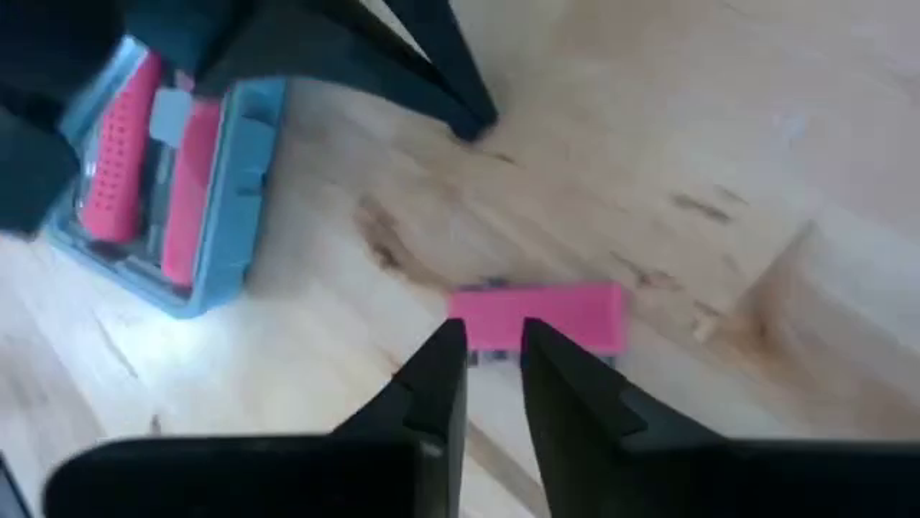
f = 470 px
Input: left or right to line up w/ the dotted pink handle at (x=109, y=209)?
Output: Left.
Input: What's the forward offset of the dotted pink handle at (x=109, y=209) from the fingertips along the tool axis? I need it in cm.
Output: 9.6 cm.
